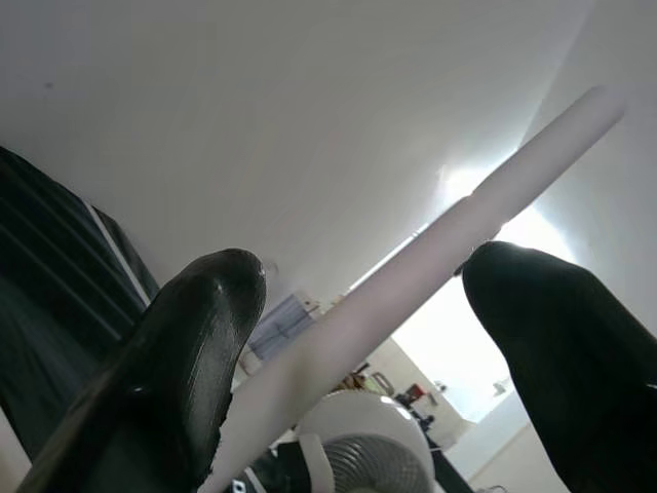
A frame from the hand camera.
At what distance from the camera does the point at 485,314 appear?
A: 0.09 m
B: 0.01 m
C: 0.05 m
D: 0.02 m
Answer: A
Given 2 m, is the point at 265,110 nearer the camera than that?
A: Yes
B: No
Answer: A
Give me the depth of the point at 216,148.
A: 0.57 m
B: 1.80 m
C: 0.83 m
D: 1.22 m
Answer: C
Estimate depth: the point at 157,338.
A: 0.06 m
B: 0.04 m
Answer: A
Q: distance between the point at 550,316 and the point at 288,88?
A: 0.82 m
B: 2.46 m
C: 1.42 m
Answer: A
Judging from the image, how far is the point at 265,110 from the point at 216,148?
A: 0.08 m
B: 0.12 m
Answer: B
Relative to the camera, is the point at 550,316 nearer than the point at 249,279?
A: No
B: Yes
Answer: B
